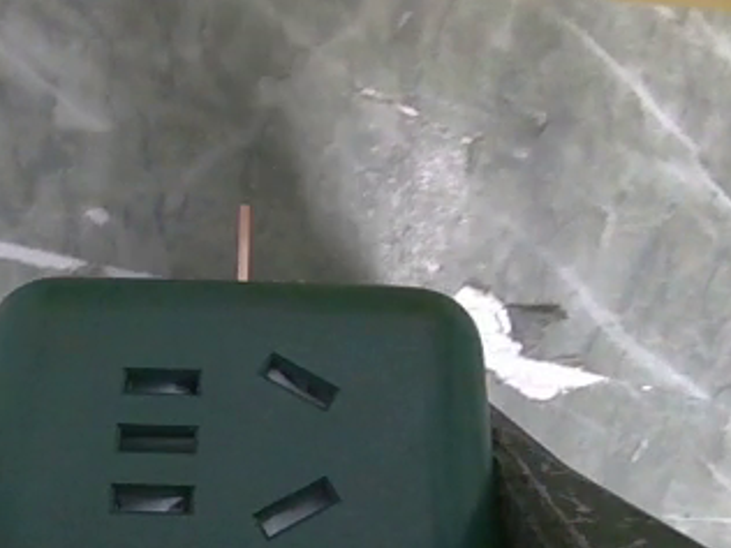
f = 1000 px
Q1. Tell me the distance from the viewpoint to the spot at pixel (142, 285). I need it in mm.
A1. Roughly 112 millimetres.

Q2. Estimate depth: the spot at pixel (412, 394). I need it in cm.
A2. Roughly 10.7 centimetres.

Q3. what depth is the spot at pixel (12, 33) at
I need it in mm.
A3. Roughly 139 millimetres.

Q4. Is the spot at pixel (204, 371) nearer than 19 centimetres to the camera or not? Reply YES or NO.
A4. YES.

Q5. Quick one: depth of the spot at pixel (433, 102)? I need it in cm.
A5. Roughly 15.7 centimetres.

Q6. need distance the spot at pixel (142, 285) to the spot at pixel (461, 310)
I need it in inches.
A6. Roughly 1.4 inches.

